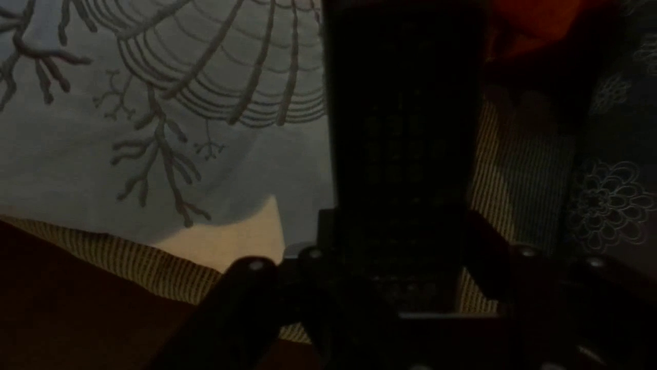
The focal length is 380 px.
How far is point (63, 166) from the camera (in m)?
0.211
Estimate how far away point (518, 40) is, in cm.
44.5
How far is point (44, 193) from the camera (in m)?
0.215
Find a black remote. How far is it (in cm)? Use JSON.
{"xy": [404, 45], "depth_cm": 10.8}
